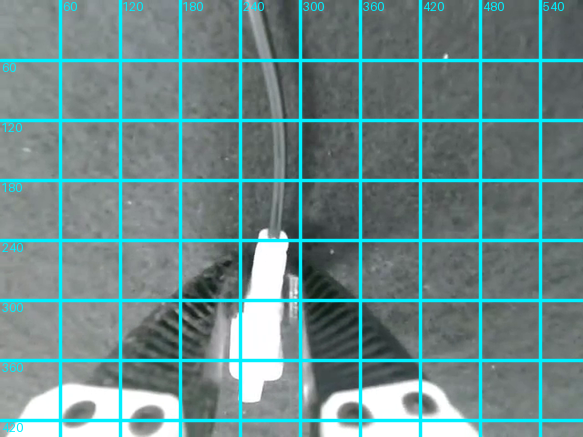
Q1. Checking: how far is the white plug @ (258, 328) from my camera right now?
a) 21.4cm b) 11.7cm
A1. b) 11.7cm

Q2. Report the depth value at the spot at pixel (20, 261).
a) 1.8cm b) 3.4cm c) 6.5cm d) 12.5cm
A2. d) 12.5cm

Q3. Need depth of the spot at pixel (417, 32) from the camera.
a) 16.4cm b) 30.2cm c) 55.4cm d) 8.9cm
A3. d) 8.9cm

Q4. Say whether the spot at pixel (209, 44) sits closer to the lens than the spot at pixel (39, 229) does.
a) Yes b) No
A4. a) Yes

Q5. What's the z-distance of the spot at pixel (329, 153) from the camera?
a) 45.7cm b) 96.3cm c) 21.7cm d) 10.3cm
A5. d) 10.3cm

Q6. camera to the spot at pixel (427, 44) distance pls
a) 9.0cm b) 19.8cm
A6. a) 9.0cm

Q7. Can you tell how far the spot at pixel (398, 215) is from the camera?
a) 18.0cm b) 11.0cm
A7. b) 11.0cm

